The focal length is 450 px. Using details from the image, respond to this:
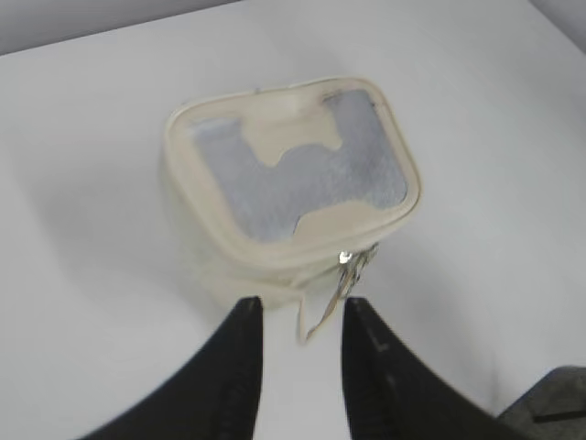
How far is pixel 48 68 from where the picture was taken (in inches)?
17.99

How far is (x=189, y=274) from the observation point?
39.9 centimetres

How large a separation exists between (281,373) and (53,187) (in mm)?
261

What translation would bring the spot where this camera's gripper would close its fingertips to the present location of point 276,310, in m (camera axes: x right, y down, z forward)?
(-0.020, 0.059, 0.279)

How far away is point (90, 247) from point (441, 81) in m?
0.43

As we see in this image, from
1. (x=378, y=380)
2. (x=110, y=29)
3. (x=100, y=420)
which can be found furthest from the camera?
(x=110, y=29)

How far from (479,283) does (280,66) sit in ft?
1.04

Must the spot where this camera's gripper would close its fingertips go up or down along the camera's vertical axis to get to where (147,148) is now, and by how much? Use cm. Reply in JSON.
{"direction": "up", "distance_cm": 9.1}

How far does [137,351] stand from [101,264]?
0.267 feet

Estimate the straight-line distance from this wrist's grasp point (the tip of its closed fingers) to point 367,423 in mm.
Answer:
36

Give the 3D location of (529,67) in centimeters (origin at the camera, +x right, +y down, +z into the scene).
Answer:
(30.4, -18.2, 59.1)

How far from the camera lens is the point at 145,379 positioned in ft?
1.18

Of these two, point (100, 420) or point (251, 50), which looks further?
point (251, 50)

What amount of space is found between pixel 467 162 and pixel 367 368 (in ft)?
1.52

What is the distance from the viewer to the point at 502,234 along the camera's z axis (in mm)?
477

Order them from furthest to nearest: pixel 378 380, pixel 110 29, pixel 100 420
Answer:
pixel 110 29
pixel 100 420
pixel 378 380

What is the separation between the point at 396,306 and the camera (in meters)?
0.42

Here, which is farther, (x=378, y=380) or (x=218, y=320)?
(x=218, y=320)

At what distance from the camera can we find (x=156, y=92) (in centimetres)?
47.0

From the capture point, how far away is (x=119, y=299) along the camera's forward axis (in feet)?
1.25

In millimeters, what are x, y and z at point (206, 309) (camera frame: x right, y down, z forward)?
(-77, 88, 390)

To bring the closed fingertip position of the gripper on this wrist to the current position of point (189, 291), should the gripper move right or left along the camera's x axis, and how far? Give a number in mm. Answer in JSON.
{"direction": "left", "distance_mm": 96}

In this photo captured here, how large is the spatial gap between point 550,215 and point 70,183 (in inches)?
19.44

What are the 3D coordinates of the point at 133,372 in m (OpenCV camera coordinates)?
(-0.129, 0.131, 0.360)

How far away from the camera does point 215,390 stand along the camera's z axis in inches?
2.95

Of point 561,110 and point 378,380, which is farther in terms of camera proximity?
point 561,110

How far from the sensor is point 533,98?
56.9 cm
